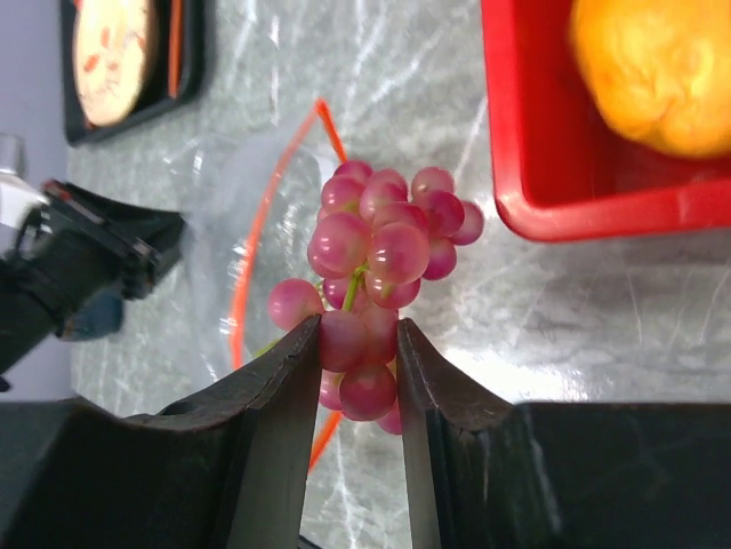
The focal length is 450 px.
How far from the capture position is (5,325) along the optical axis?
0.946 ft

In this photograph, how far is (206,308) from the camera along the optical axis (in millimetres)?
449

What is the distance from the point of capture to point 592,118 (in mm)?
212

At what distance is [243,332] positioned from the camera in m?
0.41

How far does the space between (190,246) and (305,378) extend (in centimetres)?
32.9

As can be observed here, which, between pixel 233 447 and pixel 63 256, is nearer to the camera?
pixel 233 447

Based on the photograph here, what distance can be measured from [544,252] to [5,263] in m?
0.34

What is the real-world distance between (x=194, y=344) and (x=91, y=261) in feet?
0.51

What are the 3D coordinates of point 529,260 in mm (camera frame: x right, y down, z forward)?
(84, -7, 244)

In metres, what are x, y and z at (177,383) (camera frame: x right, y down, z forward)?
(-0.217, 0.123, 0.491)

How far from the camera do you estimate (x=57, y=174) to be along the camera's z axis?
710 millimetres

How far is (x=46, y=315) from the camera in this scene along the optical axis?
0.31 meters

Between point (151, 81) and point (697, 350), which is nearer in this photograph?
point (697, 350)

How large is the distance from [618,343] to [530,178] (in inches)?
4.18

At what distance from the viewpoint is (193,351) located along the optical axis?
468mm

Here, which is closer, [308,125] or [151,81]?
[308,125]

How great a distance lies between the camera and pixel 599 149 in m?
0.21
